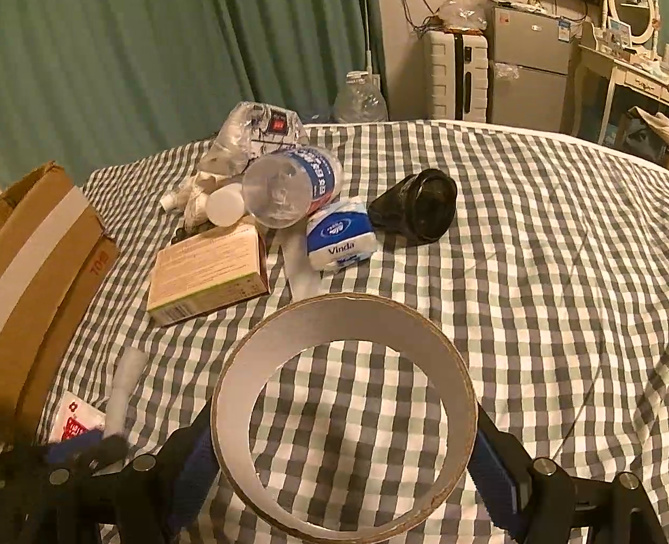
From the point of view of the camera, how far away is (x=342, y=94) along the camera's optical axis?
4.421ft

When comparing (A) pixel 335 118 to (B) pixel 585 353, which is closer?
(B) pixel 585 353

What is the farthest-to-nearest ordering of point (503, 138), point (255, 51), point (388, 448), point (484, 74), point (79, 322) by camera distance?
1. point (255, 51)
2. point (484, 74)
3. point (503, 138)
4. point (79, 322)
5. point (388, 448)

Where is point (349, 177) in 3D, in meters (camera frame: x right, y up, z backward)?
(0.015, 0.100, -0.336)

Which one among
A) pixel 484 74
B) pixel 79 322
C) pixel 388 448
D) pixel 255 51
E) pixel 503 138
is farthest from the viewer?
pixel 255 51

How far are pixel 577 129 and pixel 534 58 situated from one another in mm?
595

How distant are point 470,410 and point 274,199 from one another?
0.218 meters

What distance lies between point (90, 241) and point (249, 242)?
0.677 feet

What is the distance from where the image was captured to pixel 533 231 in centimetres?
25.0

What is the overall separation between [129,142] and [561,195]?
53.06 inches

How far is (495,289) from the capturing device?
0.223 metres

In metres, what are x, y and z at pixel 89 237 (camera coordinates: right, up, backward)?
(-0.271, 0.047, -0.288)

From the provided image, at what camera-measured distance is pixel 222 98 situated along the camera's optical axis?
5.450ft

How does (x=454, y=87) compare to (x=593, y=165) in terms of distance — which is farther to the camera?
(x=454, y=87)

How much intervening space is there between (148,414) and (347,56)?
198.6 cm

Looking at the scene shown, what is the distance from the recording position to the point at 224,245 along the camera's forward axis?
26.1 cm

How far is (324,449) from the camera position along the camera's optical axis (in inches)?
6.63

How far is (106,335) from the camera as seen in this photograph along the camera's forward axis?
0.867ft

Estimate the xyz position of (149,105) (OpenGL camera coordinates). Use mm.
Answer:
(-753, 702, -1065)

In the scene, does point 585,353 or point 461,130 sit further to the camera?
point 461,130

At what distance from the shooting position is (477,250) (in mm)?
247

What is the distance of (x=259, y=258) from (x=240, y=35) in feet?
6.511

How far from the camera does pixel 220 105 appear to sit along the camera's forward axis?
1.672 m
